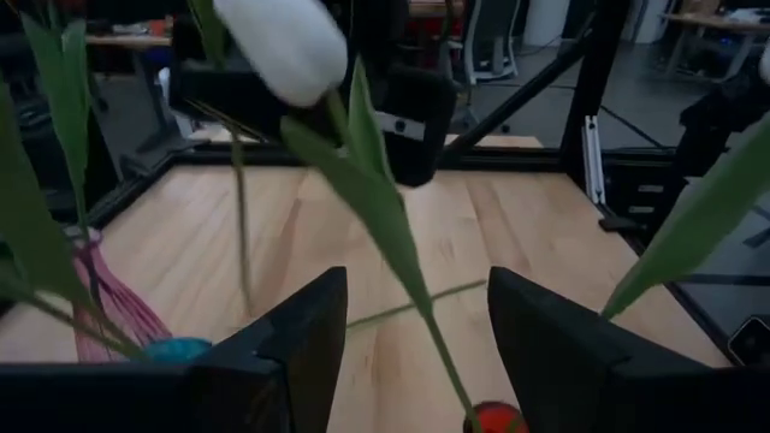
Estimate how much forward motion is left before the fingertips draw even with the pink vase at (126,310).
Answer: 17.0 cm
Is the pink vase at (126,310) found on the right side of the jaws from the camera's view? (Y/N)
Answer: N
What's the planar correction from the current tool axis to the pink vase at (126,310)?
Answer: 22.1 cm left; 11.9 cm down
